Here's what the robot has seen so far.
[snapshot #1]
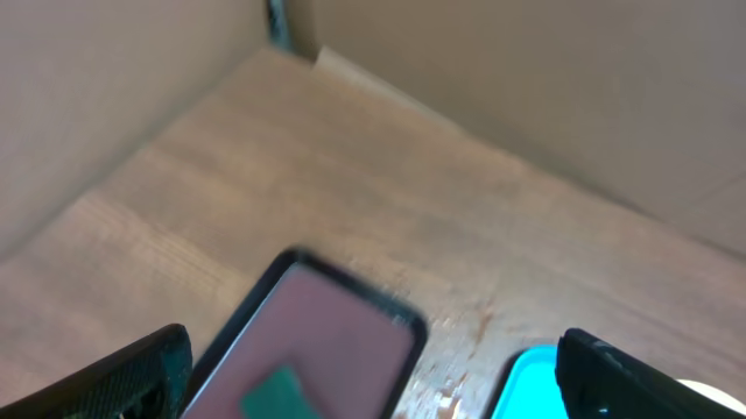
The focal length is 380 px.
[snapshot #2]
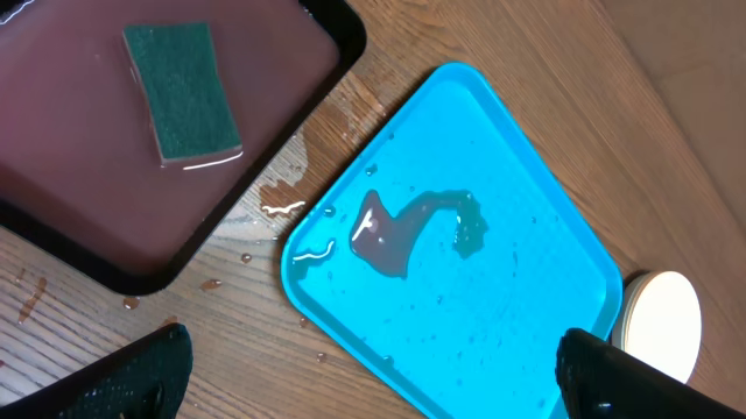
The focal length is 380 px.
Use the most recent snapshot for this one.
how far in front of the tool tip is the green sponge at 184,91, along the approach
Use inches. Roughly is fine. 8 inches
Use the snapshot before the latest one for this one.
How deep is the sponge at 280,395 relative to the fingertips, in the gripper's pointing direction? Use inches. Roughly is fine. 7 inches
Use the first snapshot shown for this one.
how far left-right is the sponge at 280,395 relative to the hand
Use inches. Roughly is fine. left by 4 inches
